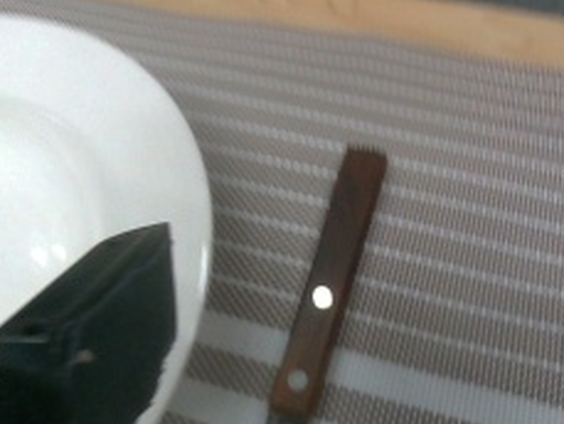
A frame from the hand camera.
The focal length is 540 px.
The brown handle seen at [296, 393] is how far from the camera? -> 15.7 cm
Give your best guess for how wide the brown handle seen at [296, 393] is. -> 1.3 cm
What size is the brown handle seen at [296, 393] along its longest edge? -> 9.6 cm
